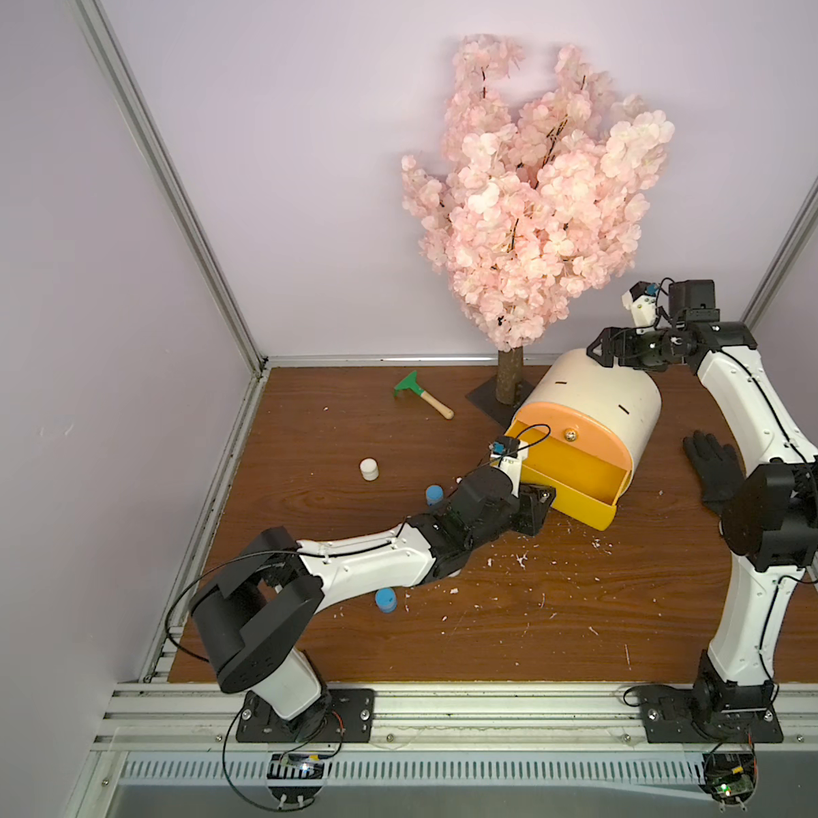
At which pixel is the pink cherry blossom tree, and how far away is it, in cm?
(513, 242), 68.4 cm
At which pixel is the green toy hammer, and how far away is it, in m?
(412, 380), 1.150 m
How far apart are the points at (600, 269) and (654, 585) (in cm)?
55.9
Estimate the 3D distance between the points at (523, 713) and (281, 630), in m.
0.496
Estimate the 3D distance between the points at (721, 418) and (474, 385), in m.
0.622
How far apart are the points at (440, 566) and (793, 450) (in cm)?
42.6
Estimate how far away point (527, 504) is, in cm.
72.8
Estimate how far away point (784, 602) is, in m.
0.588
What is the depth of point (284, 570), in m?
0.485
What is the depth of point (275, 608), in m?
0.446
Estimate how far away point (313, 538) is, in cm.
51.4
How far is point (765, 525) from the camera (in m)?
0.534
